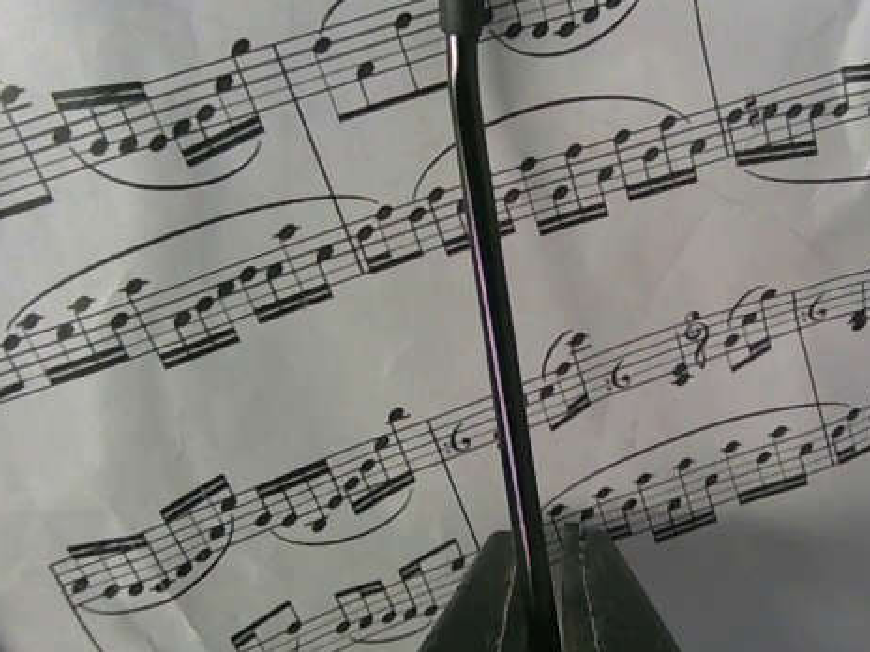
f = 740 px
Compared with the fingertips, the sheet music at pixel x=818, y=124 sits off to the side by three centimetres right.
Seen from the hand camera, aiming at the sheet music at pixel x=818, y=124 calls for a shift up.
